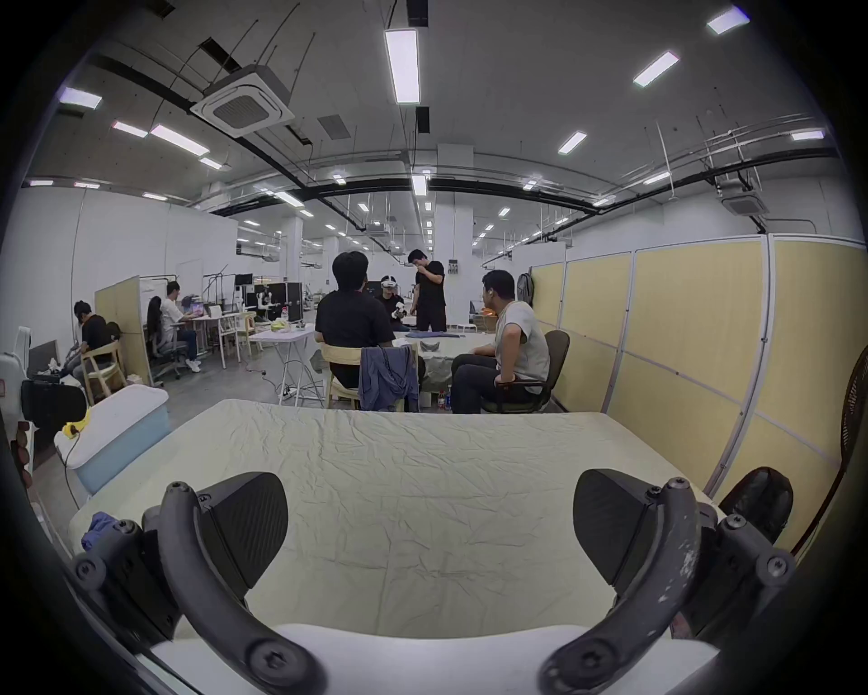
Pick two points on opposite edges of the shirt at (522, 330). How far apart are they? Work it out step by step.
True size ~ 43.8 cm
Endpoints: (522, 302), (522, 378)
Apparent size = 378 - 302 = 76 px
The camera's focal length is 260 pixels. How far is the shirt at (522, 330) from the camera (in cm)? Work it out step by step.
Distance from the camera = focal length * true size / apparent size = 260 * 43.8 / 76 = 149.8 cm
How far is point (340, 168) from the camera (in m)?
5.300
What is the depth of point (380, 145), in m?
5.506
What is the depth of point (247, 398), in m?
2.133
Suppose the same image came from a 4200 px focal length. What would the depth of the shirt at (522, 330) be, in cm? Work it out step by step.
Distance from the camera = focal length * true size / apparent size = 4200 * 43.8 / 76 = 2420.5 cm
